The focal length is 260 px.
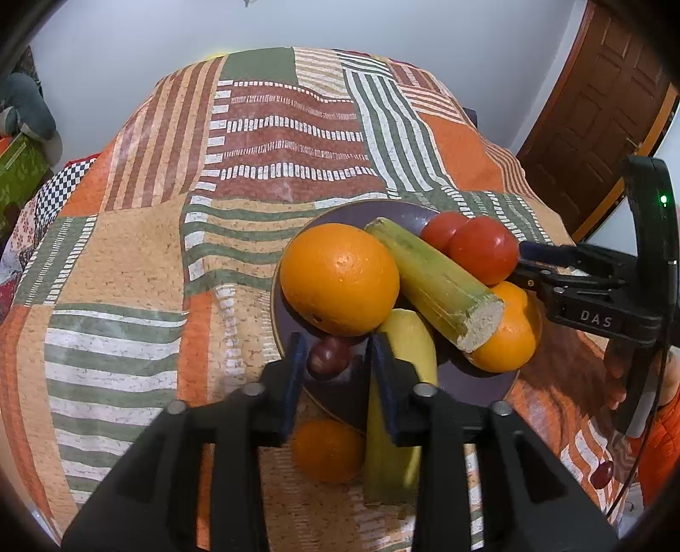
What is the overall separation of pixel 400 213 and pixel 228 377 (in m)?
0.186

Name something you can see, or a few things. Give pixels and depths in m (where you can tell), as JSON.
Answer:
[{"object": "purple plate", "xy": [361, 207], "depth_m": 0.216}, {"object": "dark red grape", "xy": [330, 357], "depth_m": 0.126}, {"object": "banana", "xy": [412, 344], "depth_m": 0.131}, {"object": "loose grape", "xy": [604, 474]}, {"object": "cut green stalk", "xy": [434, 280], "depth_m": 0.135}, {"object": "small orange", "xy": [327, 450], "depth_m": 0.102}]

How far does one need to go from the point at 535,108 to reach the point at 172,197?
7.547ft

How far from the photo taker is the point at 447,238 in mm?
176

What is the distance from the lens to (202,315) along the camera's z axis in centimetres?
16.0

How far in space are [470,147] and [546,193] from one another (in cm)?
182.1

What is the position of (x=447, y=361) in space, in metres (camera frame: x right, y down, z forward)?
(0.073, 0.060, 0.162)

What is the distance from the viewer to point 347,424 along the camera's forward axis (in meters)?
0.121

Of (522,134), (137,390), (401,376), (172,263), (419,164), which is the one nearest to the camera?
(401,376)

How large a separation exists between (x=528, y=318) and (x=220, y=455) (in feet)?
0.572

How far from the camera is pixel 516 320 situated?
134 mm

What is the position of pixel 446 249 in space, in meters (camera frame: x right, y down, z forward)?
(0.075, -0.017, 0.175)

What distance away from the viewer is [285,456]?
11.7 cm

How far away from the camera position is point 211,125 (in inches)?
9.50

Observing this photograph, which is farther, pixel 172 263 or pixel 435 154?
pixel 435 154

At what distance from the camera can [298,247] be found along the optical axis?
13.0cm

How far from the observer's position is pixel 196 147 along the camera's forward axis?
0.770ft

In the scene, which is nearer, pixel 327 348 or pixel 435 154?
pixel 327 348
